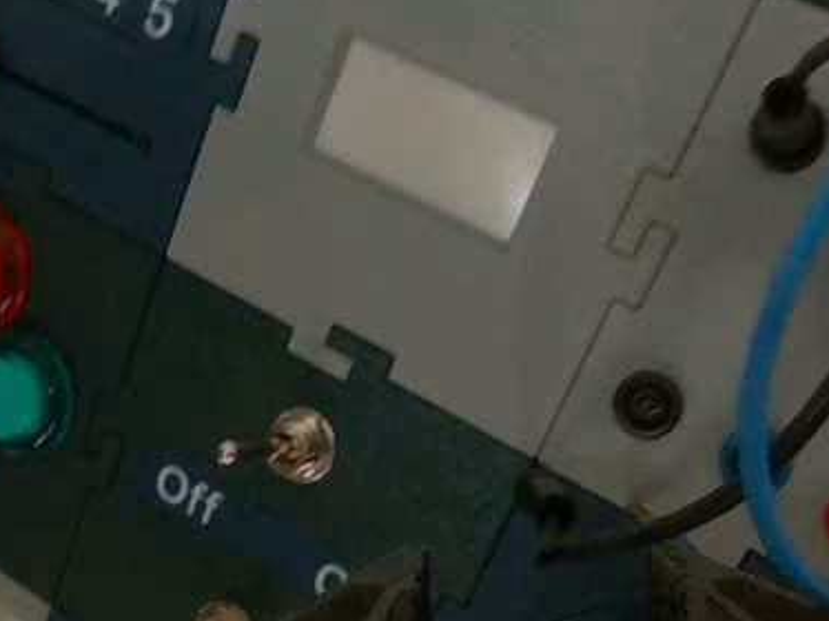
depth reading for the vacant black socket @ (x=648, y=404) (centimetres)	19
